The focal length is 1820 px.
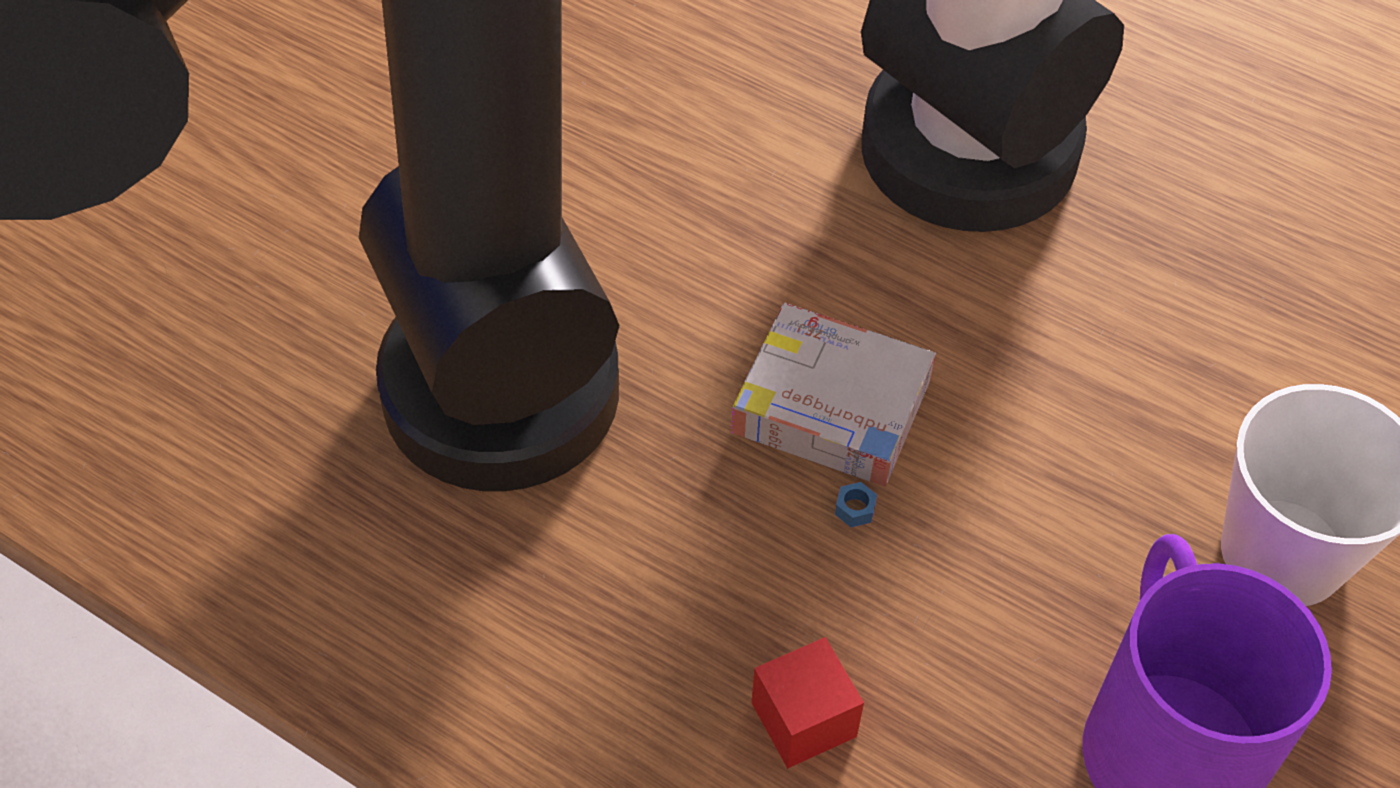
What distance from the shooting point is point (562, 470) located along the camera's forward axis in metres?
0.942

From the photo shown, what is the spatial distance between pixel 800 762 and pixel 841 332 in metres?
0.238

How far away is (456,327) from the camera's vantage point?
835 mm

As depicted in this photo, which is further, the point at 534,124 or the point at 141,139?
the point at 534,124

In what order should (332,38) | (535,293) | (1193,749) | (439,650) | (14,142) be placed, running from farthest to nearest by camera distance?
(332,38) > (439,650) > (535,293) > (1193,749) > (14,142)

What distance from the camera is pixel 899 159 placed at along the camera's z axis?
3.394 ft

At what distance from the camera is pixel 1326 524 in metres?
0.935

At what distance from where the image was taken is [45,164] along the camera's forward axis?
2.017 ft

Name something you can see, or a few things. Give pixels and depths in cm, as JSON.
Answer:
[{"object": "cup", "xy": [1314, 484], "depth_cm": 92.8}, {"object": "block", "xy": [806, 702], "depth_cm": 83.7}]

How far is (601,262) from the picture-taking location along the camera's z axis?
1033 mm

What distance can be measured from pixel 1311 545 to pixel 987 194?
28.3 centimetres

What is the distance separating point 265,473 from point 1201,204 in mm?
555

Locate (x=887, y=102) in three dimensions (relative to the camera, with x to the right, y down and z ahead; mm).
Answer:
(109, -170, 1060)

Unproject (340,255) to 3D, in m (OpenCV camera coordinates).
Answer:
(-0.204, -0.079, 1.033)

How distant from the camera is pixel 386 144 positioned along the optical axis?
108.2 cm

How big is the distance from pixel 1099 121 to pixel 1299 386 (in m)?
0.275

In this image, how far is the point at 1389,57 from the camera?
1137 mm

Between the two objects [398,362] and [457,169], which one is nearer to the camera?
[457,169]
